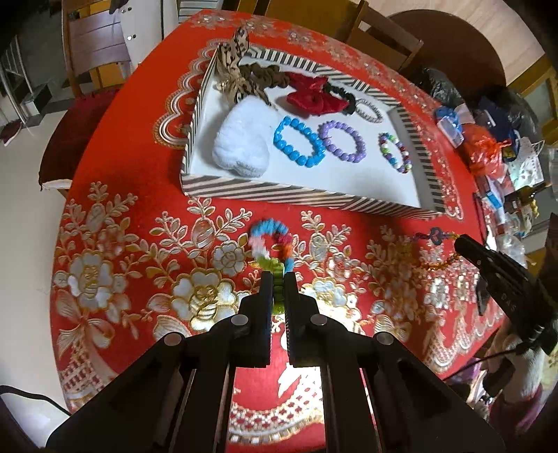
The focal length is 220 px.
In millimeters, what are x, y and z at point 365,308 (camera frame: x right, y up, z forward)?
(90, -82, 193)

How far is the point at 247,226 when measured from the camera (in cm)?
18.1

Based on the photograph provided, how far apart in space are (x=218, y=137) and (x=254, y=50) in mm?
190

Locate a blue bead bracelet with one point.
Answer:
[299,141]

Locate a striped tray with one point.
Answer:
(279, 197)

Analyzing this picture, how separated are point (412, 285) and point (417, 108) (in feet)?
1.64

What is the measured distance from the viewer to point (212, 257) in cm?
16.3

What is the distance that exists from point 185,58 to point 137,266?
29.6 centimetres

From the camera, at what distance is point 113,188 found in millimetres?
150

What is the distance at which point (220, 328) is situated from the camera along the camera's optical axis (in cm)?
7.3

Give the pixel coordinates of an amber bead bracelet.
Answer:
(440,263)

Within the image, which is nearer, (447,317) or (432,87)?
(447,317)

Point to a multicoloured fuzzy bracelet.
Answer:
(269, 244)

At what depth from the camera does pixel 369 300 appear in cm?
19.7

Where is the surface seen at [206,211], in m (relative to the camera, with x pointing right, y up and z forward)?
(-0.058, 0.014, 0.173)

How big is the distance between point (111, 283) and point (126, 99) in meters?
0.21

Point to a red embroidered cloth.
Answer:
(138, 244)

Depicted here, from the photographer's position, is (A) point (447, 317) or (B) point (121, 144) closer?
(B) point (121, 144)

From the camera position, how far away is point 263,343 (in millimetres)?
70

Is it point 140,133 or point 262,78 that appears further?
point 262,78

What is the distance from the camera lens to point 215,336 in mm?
69

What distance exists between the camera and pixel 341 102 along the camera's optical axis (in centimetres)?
23.9
